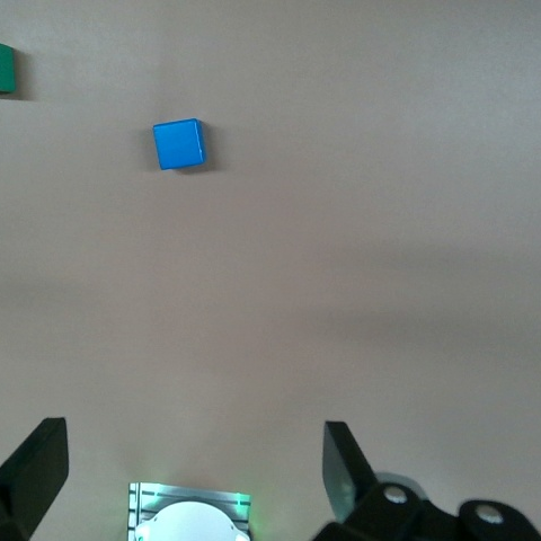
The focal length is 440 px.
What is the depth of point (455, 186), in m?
0.54
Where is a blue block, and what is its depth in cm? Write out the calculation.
Pixel: (179, 140)
Endpoints: (176, 121), (184, 167)
Size in the image = √((184 - 176)² + (167 - 121)²) = 47 px
Real size ≈ 5.0 cm
Distance from the camera = focal length · real size / size in the image = 440 · 5.0 / 47 = 46.8 cm
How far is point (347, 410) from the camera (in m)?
0.64
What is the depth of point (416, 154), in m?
0.53
